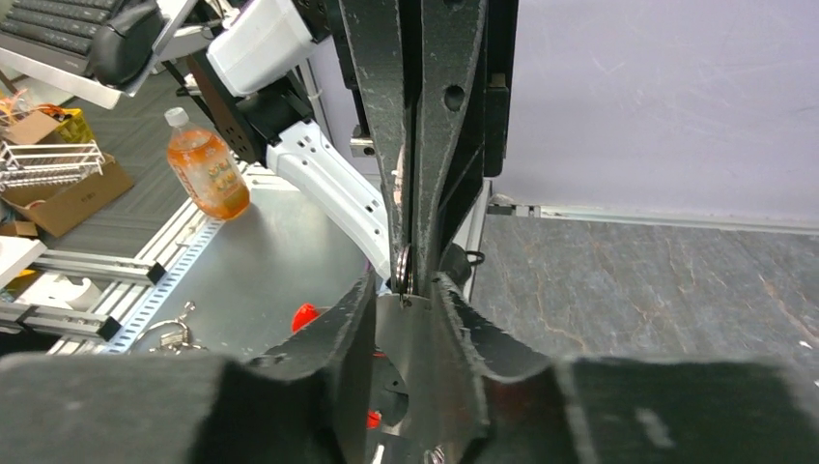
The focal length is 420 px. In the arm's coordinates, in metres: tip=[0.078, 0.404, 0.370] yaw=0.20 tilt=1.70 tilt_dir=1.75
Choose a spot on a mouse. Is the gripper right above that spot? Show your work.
Mouse: pixel (127, 36)
Going straight down, the gripper lands at: (405, 292)
Gap right in the image ≈ -0.280 m
Gap up in the image ≈ 0.340 m
Image right, in the arm's axes = (cos(yaw), sin(yaw)) = (cos(0.20), sin(0.20)) = (0.980, 0.199)
Image up, in the arm's axes = (-sin(yaw), cos(yaw)) = (-0.199, 0.980)
Move = gap right × image right + gap up × image up = -0.280 × (0.980, 0.199) + 0.340 × (-0.199, 0.980) = (-0.342, 0.277) m
Target = tip + move = (0.078, 0.404) + (-0.342, 0.277) = (-0.264, 0.681) m
Length of the move = √((-0.342)² + 0.277²) = 0.440 m
Lined up (within 0.02 m)? 0.440 ≥ 0.02, so no
